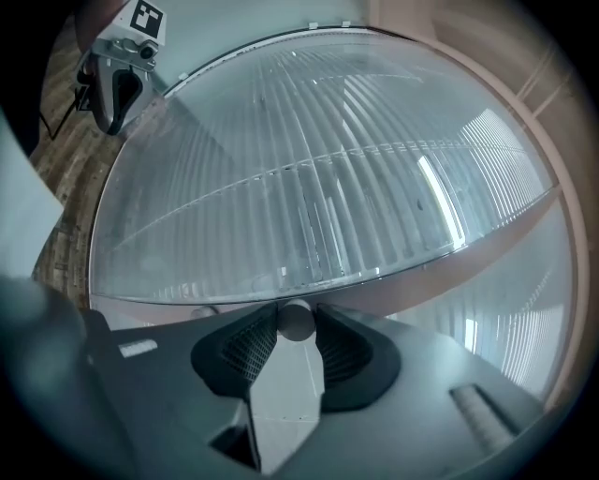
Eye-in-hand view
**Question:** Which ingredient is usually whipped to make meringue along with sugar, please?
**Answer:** Egg whites

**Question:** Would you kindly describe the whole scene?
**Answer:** A fisheye view looks past a gripper with two dark fingers, which are on either side of a round grey knob. Beyond it are clear, ribbed panels set in a pinkish-brown frame. Another robotic gripper with a black-and-white marker is at the top left, above a wood-look floor.

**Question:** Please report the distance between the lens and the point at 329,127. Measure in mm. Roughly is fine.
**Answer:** 181

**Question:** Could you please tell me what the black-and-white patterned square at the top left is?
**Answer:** A fiducial marker

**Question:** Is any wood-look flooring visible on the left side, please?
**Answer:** Yes, it is.

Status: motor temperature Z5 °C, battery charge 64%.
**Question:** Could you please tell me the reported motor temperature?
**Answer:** Z5 °C

